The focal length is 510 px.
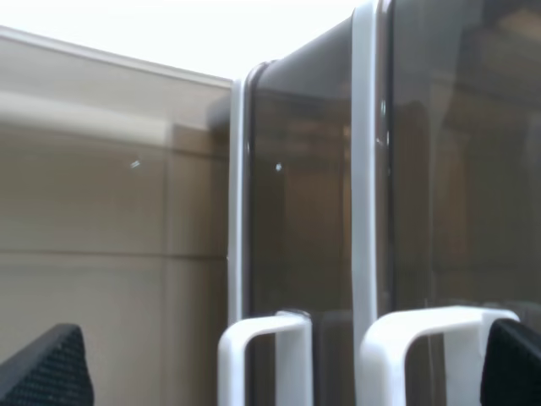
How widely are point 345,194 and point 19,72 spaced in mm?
186

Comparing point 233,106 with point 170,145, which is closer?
point 233,106

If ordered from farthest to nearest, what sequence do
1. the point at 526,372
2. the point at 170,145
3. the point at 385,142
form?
the point at 170,145, the point at 385,142, the point at 526,372

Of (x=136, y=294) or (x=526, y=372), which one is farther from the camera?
(x=136, y=294)

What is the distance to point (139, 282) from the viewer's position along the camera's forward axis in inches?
12.35

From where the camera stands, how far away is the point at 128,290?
0.310 meters

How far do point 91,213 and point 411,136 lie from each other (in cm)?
20.0

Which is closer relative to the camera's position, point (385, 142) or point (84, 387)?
point (84, 387)

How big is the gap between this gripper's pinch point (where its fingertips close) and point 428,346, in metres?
0.050

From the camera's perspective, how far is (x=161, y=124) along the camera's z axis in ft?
1.058

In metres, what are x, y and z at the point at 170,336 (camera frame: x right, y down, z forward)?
(-0.062, 0.082, 0.322)

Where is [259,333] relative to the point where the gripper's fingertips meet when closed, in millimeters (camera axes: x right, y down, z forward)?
(-8, 17, 73)

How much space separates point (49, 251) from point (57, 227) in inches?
0.56

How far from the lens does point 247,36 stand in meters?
0.364

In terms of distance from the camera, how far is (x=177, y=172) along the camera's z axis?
330 millimetres

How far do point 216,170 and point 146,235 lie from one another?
6.5cm

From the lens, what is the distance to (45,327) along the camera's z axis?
285 mm

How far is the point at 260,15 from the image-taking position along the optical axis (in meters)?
0.370

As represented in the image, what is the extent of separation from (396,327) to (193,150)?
9.12 inches

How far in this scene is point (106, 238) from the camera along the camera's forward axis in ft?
1.000

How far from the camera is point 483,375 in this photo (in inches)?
4.70

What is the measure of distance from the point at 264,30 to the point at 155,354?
23.5 centimetres

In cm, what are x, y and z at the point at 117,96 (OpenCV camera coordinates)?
(-8.6, -6.2, 28.9)

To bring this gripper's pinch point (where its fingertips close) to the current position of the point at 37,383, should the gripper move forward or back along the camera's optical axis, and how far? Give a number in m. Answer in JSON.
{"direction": "back", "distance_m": 0.026}

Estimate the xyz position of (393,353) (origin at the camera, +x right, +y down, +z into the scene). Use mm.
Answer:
(30, 36, 125)

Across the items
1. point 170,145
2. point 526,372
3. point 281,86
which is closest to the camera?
point 526,372

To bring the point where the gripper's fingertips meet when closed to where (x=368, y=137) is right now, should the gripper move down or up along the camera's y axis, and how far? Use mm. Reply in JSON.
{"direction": "up", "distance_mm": 54}
